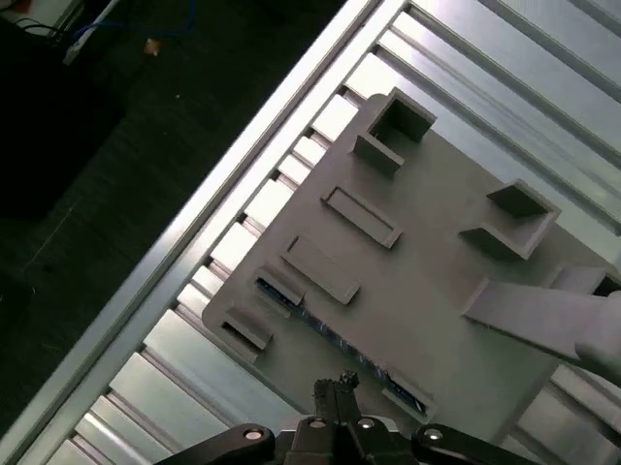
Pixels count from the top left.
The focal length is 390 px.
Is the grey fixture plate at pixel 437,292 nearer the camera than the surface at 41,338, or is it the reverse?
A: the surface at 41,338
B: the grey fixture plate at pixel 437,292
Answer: B: the grey fixture plate at pixel 437,292
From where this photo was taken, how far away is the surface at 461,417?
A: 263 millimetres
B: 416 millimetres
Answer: A: 263 millimetres
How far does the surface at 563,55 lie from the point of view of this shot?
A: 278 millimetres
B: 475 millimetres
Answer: A: 278 millimetres
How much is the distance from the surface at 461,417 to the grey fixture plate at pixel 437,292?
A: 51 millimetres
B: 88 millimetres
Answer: B: 88 millimetres
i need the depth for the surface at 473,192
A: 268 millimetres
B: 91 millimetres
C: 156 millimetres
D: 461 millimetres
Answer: A: 268 millimetres
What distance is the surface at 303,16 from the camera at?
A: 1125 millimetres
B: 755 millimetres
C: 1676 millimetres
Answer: A: 1125 millimetres
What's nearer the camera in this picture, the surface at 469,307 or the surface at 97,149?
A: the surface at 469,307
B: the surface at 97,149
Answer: A: the surface at 469,307
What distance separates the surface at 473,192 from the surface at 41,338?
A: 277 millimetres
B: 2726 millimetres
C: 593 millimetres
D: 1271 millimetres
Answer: D: 1271 millimetres
